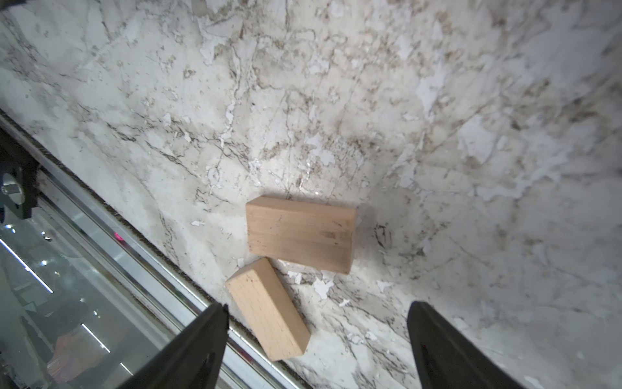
What would a ruler say the small tan block located at (256, 288) is, lengthwise? [inches] No need to be exact. 2 in
Let me know whether the small tan block located at (256, 288) exceeds 2 in in width. (yes/no) No
Find the distance between the small tan block located at (256, 288) and the camera. [inches] No need to be exact. 5 in
